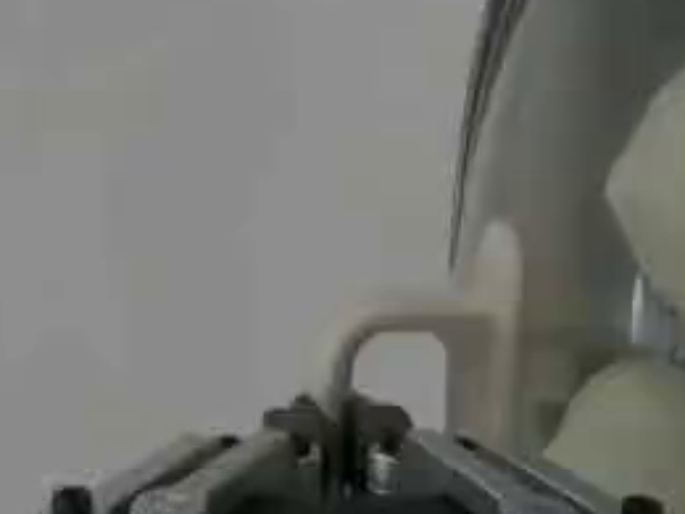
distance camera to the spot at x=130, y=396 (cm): 49
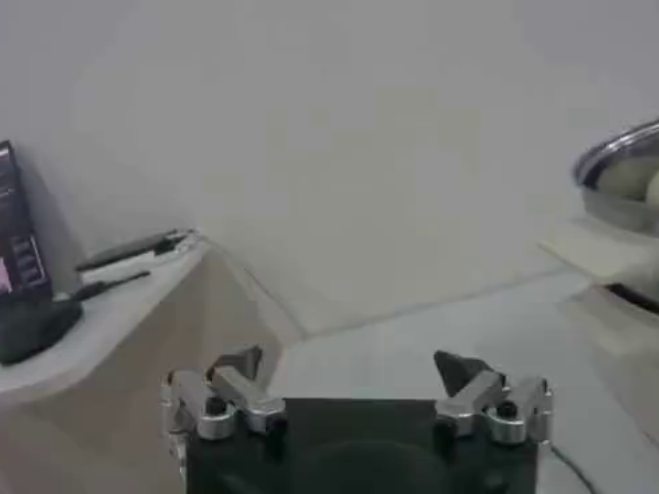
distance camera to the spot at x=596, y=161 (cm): 38
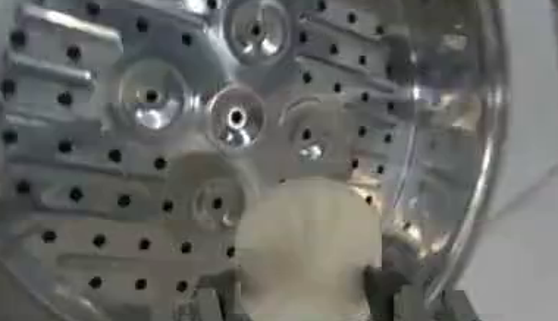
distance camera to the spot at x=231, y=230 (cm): 29
